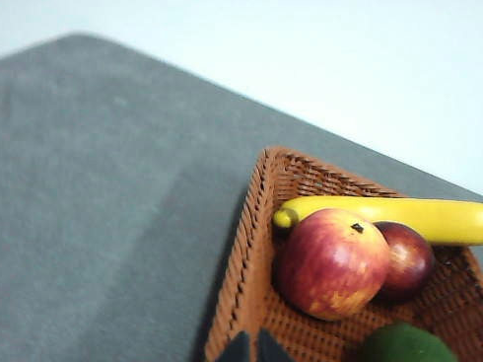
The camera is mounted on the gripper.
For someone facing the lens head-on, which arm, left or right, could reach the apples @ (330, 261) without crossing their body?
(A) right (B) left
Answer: (B)
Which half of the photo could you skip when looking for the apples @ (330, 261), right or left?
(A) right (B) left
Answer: (B)
